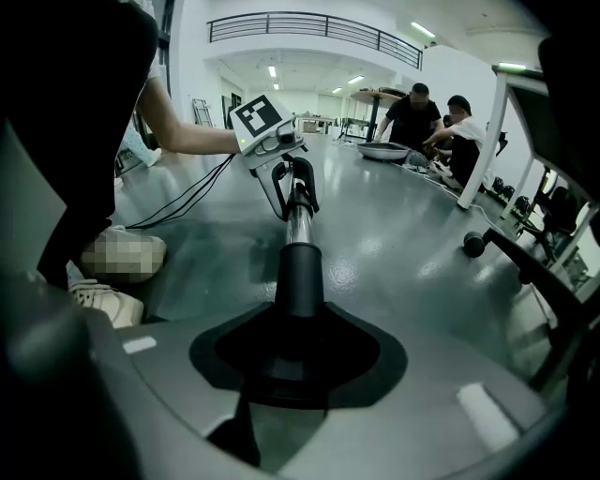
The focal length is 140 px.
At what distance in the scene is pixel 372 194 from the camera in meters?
0.484

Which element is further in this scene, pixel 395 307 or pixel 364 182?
pixel 364 182

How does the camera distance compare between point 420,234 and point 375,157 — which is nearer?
point 420,234

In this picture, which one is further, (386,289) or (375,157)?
(375,157)

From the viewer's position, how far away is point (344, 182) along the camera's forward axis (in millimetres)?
563

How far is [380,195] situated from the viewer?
0.485 meters

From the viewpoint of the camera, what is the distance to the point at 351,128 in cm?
388.6

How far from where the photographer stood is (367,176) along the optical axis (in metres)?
0.644

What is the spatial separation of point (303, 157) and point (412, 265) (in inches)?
12.01

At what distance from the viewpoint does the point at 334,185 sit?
0.535m

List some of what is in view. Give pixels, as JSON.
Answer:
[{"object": "caster", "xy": [472, 245]}, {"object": "wand", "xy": [298, 220]}]

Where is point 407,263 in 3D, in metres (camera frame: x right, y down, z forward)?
(0.219, 0.058, 0.248)

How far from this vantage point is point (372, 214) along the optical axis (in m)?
0.383

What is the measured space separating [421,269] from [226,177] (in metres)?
0.783

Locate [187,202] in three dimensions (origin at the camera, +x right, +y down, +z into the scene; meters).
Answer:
(-0.417, -0.121, 0.436)

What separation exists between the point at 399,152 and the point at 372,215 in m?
0.946

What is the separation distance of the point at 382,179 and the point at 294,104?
935.3cm

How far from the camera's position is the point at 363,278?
0.227 m
